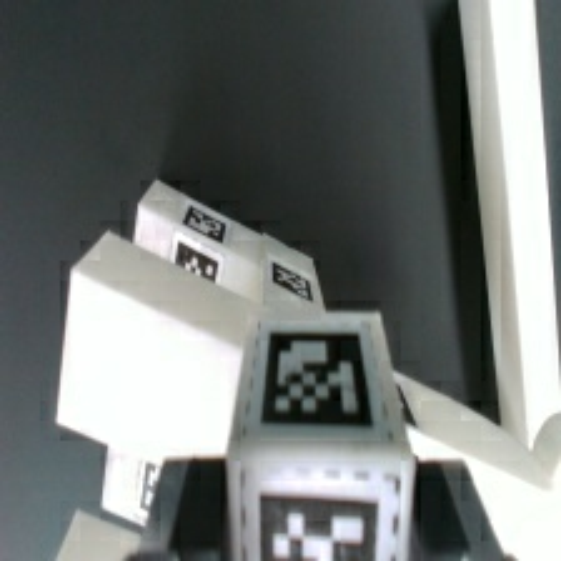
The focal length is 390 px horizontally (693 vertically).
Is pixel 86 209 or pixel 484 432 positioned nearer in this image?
pixel 484 432

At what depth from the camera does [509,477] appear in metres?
0.14

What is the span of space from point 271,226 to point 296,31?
60 millimetres

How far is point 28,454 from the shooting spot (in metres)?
0.24

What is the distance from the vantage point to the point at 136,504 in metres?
0.22

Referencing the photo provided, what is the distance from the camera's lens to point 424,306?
0.773 feet

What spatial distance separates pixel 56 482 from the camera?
242mm

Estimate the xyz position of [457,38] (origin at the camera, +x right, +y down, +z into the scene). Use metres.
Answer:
(0.093, -0.072, 0.213)

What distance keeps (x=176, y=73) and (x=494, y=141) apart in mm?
164

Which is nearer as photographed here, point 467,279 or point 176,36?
point 176,36

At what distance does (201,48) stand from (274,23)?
0.04 metres

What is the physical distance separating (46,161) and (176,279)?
0.12 metres

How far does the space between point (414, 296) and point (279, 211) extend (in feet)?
0.28

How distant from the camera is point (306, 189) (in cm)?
22.2

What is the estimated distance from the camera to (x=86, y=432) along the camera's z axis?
130 mm

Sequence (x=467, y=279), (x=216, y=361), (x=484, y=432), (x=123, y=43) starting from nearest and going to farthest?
(x=216, y=361), (x=484, y=432), (x=123, y=43), (x=467, y=279)

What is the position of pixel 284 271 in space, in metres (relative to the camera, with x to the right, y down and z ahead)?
(0.000, -0.001, 0.199)

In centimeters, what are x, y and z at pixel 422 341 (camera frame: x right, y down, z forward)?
(8.3, 2.2, 23.9)

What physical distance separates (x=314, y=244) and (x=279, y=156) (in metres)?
0.04

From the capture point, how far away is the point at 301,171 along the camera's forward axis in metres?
0.22

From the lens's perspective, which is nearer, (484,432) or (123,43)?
(484,432)

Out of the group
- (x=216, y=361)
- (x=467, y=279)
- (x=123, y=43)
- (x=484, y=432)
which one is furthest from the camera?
(x=467, y=279)

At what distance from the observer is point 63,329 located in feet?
0.74
